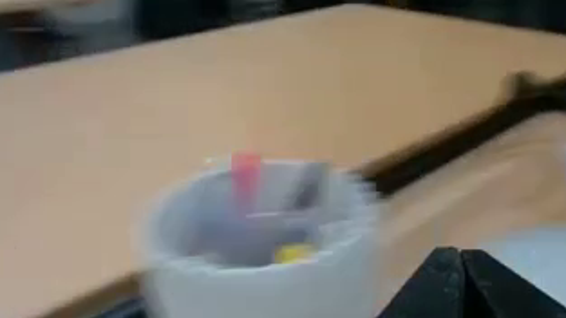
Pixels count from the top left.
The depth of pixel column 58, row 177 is 68.7 cm.
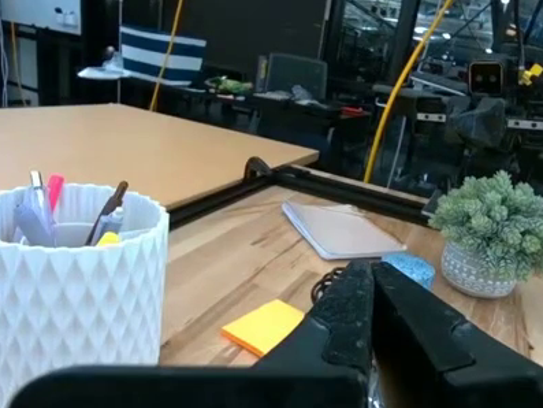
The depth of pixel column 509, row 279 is 47.4 cm.
